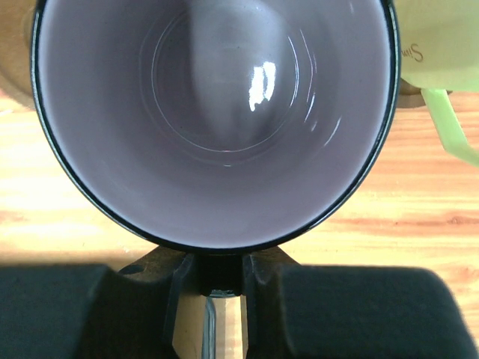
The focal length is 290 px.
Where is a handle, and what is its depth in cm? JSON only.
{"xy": [454, 141], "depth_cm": 16.6}
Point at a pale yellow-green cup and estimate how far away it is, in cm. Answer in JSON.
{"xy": [438, 29], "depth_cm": 13.3}
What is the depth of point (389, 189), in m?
0.249
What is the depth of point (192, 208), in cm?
9.1
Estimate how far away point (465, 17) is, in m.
0.117
